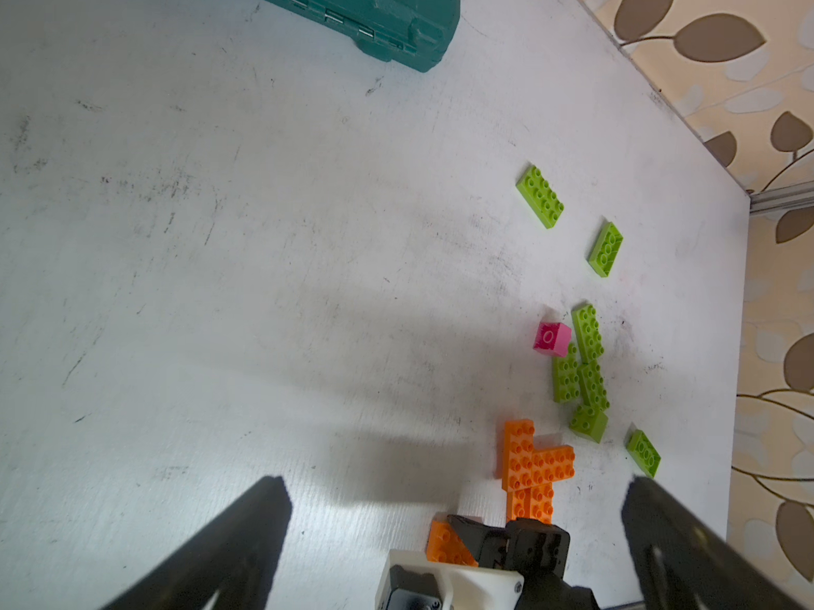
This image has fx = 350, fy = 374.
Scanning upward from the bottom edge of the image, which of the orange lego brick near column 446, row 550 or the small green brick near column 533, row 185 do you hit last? the small green brick
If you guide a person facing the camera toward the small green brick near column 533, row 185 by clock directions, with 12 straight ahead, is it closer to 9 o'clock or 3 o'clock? 9 o'clock
